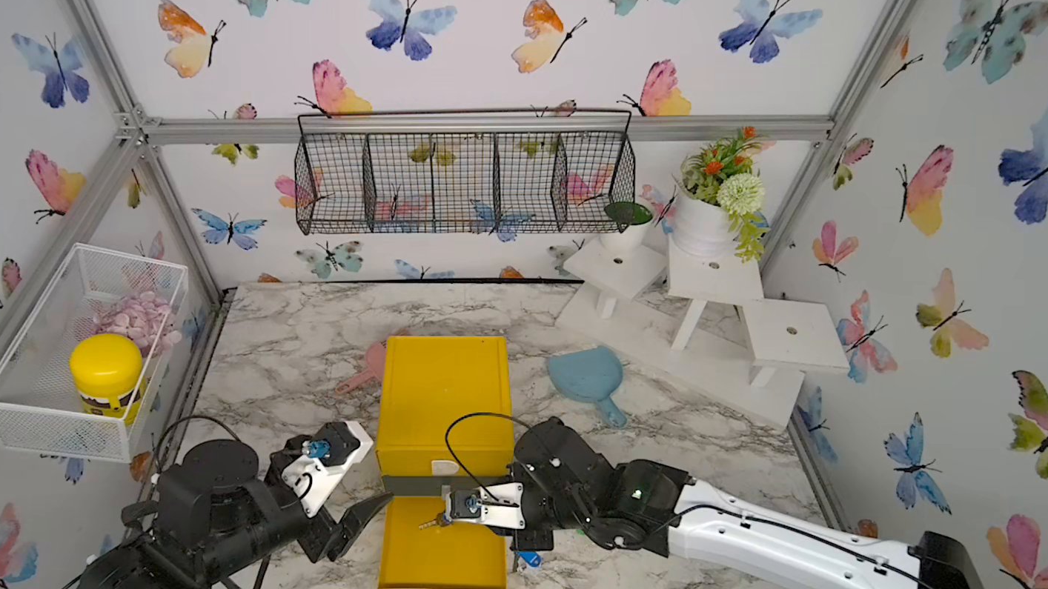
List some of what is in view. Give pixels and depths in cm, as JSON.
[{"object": "white wire mesh basket", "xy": [82, 378], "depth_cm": 64.3}, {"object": "yellow lidded jar", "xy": [105, 370], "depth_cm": 64.4}, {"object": "white pot with flowers", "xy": [718, 209], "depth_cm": 86.7}, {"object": "pink flower bunch", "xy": [146, 318], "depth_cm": 70.4}, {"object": "white stepped plant stand", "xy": [786, 338], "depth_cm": 95.1}, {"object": "small white pot green plant", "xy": [629, 221], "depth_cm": 102.8}]
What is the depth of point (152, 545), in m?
0.456
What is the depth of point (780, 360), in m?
0.921
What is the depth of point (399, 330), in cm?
117.0
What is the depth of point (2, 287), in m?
0.711
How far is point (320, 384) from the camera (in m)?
1.085
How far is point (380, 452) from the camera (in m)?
0.752
